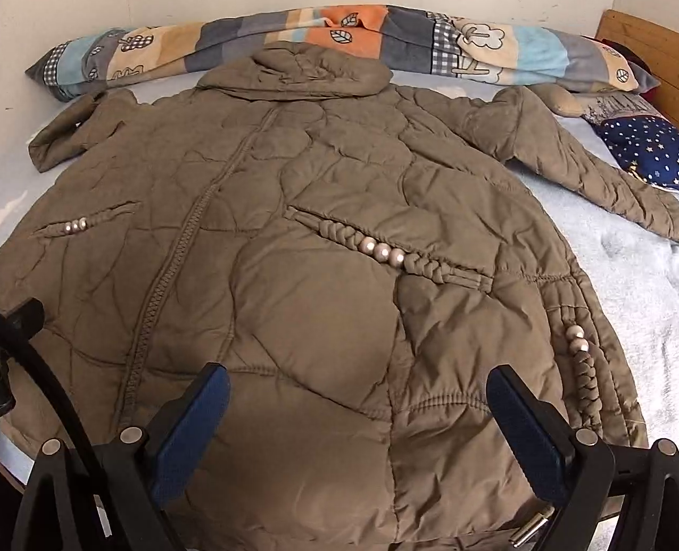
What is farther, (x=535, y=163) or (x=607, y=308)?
(x=535, y=163)

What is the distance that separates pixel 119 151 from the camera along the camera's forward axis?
292mm

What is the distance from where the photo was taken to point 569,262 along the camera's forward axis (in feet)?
0.598

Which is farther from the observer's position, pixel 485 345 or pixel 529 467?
pixel 485 345

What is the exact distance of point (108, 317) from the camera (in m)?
0.156

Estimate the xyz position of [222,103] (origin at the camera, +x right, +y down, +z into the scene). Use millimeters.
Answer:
(-164, -235, 386)

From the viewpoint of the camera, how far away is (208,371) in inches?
3.87

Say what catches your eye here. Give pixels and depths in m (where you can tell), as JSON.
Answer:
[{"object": "navy star-print pillow", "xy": [668, 157]}, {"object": "long patchwork bolster", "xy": [417, 40], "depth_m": 0.578}]

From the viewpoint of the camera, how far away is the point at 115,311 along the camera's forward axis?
159 millimetres

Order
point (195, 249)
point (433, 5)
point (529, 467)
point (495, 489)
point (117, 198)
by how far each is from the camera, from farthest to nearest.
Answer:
1. point (433, 5)
2. point (117, 198)
3. point (195, 249)
4. point (495, 489)
5. point (529, 467)

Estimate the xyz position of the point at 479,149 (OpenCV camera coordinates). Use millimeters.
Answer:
(153, -141, 320)

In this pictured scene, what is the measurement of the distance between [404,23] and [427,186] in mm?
610

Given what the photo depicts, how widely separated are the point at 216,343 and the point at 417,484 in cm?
11.2

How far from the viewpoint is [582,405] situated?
121 millimetres

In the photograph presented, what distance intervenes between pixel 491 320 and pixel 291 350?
10.0cm

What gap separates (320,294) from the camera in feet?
0.549

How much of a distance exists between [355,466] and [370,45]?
762 millimetres

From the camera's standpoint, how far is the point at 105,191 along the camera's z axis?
0.231 m
